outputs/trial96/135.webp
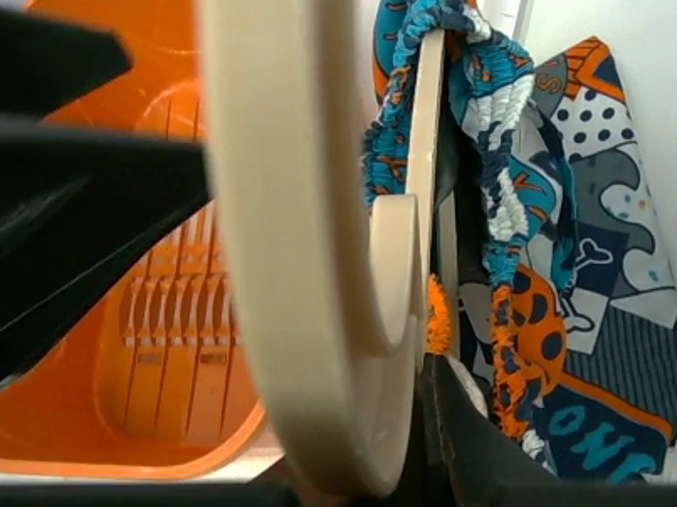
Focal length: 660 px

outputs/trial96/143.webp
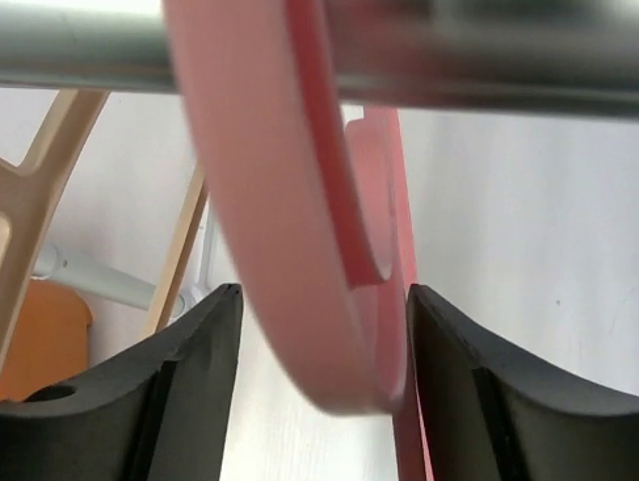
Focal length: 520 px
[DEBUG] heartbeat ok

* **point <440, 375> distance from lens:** 111 millimetres.
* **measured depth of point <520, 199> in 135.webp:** 228 millimetres.
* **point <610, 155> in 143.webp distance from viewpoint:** 522 millimetres.
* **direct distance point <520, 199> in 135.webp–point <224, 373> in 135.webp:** 388 millimetres.
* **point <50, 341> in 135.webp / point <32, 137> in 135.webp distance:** 51 millimetres.
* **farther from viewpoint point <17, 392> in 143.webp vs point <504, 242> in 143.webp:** Point <504, 242> in 143.webp.
